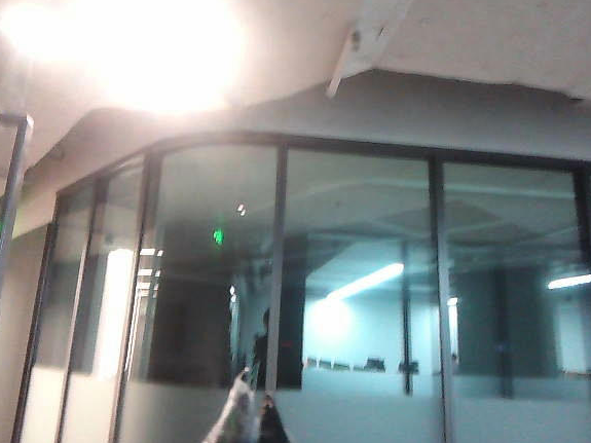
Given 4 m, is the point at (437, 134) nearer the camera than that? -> yes
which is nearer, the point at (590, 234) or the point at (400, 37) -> The point at (400, 37) is closer to the camera.
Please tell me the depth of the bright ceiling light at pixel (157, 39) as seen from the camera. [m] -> Roughly 1.82 m.
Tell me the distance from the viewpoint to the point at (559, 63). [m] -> The camera is 1.98 m from the point at (559, 63).
